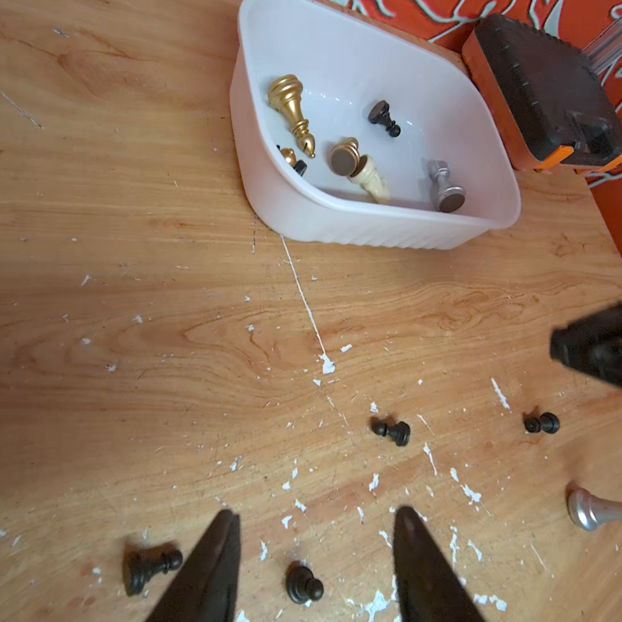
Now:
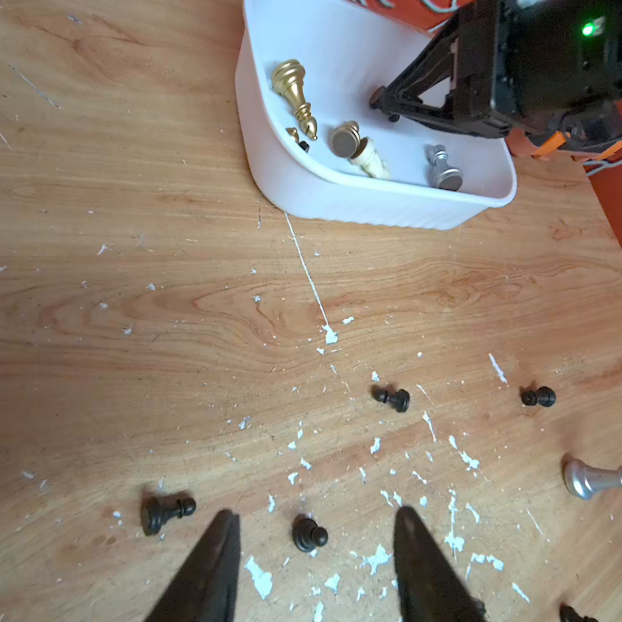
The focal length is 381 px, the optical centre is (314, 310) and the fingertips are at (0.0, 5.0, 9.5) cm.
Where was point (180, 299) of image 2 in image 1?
[169, 331]
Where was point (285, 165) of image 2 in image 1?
[280, 188]
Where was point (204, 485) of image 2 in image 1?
[191, 534]
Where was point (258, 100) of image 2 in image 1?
[252, 119]
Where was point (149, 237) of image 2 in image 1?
[137, 265]
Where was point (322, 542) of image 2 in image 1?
[317, 595]
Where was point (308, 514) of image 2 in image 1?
[303, 561]
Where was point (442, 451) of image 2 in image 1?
[443, 485]
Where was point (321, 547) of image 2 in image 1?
[316, 599]
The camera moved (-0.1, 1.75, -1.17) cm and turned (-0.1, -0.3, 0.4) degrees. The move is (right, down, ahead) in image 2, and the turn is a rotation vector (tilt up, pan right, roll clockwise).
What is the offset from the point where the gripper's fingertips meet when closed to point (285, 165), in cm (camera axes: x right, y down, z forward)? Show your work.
Same point in image 1: (280, 188)
Lens distortion: small, but non-square pixels can throw off triangulation
Depth ≈ 23.8 cm
Right of the camera ≈ -1.8 cm
Down from the camera ≈ -8.5 cm
Offset = (right, down, depth) - fingertips = (-1.8, -8.5, 23.8) - (0.0, 5.0, 9.5) = (-1.8, -13.5, 14.3) cm
Between the fingers? no
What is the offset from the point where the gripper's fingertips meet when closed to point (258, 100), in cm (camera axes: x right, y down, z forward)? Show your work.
Same point in image 1: (252, 119)
Lens distortion: small, but non-square pixels can throw off triangulation
Depth ≈ 23.3 cm
Right of the camera ≈ -3.5 cm
Down from the camera ≈ -12.0 cm
Offset = (right, down, depth) - fingertips = (-3.5, -12.0, 23.3) - (0.0, 5.0, 9.5) = (-3.5, -17.0, 13.8) cm
Between the fingers? no
